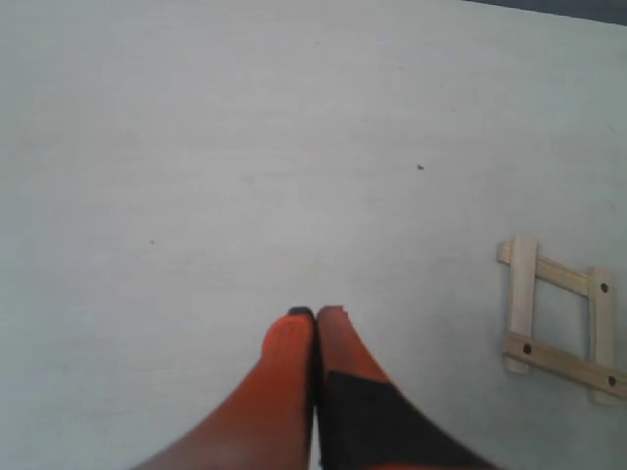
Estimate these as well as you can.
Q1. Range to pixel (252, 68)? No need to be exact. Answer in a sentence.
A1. The distance from the camera to pixel (252, 68) comes out to 403 mm.

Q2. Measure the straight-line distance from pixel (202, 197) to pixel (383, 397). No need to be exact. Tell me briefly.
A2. The distance separating pixel (202, 197) and pixel (383, 397) is roughly 289 mm.

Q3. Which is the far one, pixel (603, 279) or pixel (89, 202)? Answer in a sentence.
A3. Depth comparison of pixel (603, 279) and pixel (89, 202): the farther is pixel (603, 279).

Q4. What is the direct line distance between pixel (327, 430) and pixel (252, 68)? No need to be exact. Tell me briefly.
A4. The distance separating pixel (327, 430) and pixel (252, 68) is roughly 360 mm.

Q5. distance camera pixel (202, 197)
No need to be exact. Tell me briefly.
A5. From the lens, pixel (202, 197) is about 350 mm away.

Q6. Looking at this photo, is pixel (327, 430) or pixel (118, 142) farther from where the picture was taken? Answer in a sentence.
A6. Of pixel (327, 430) and pixel (118, 142), the one with the larger depth is pixel (118, 142).

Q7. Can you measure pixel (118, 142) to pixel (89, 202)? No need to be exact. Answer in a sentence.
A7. The real-world distance between pixel (118, 142) and pixel (89, 202) is approximately 49 mm.

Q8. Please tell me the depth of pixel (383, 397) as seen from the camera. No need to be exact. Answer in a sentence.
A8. From where the picture was taken, pixel (383, 397) is about 78 mm away.

